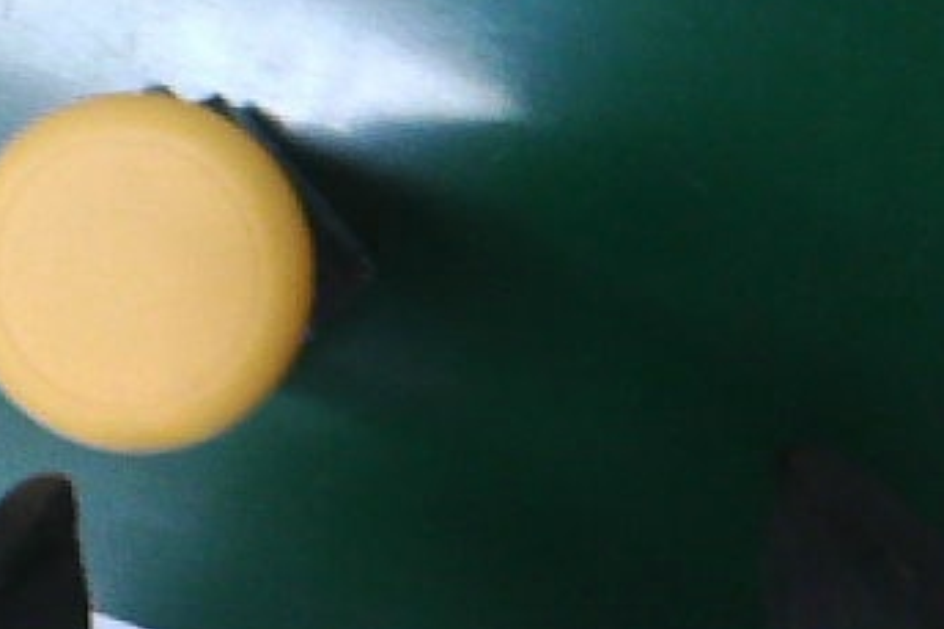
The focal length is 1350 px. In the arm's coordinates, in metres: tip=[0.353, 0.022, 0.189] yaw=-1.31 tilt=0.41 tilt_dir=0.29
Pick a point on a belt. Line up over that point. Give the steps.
Belt: at (698, 262)
Where the gripper would land: (450, 429)
Gap right in the picture ≈ 0.040 m
Gap up in the picture ≈ 0.027 m
Picture right, in the arm's axes = (cos(yaw), sin(yaw)) = (cos(-1.31), sin(-1.31)) = (0.258, -0.966)
Picture up, in the arm's axes = (-sin(yaw), cos(yaw)) = (0.966, 0.258)
Move = gap right · picture right + gap up · picture up = 0.040 · (0.258, -0.966) + 0.027 · (0.966, 0.258) = (0.036, -0.032) m
New position = tip + move = (0.353, 0.022) + (0.036, -0.032) = (0.389, -0.010) m
Distance to move = √(0.036² + (-0.032)²) = 0.048 m
Lined up before moving (within 0.02 m)? 0.048 ≥ 0.02, so no
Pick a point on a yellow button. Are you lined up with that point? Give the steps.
Yellow button: at (135, 273)
Where the gripper would land: (450, 429)
Gap right in the picture ≈ -0.032 m
Gap up in the picture ≈ 0.026 m
Picture right, in the arm's axes = (cos(yaw), sin(yaw)) = (cos(-1.31), sin(-1.31)) = (0.258, -0.966)
Picture up, in the arm's axes = (-sin(yaw), cos(yaw)) = (0.966, 0.258)
Move = gap right · picture right + gap up · picture up = -0.032 · (0.258, -0.966) + 0.026 · (0.966, 0.258) = (0.017, 0.038) m
New position = tip + move = (0.353, 0.022) + (0.017, 0.038) = (0.370, 0.060) m
Distance to move = √(0.017² + 0.038²) = 0.042 m
Lined up (within 0.02 m)? 0.042 ≥ 0.02, so no
